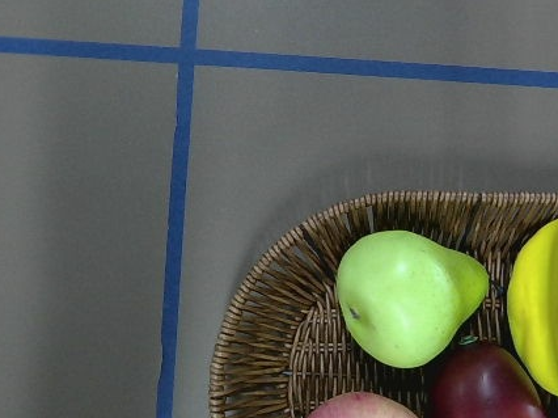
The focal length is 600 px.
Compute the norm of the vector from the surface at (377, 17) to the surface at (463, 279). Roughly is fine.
18cm
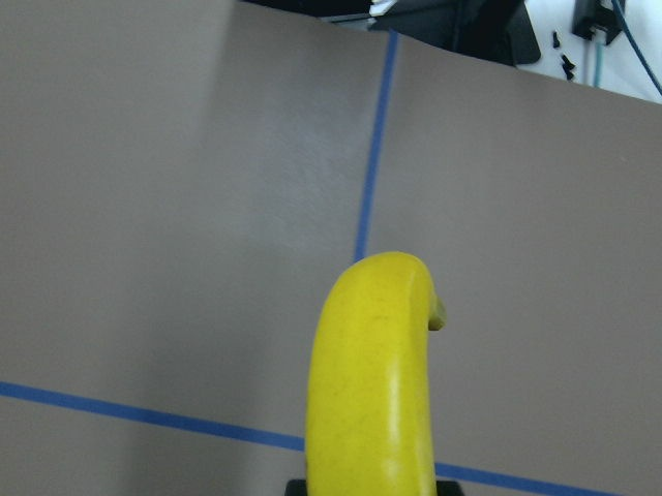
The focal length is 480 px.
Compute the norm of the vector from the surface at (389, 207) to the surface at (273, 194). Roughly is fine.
11cm
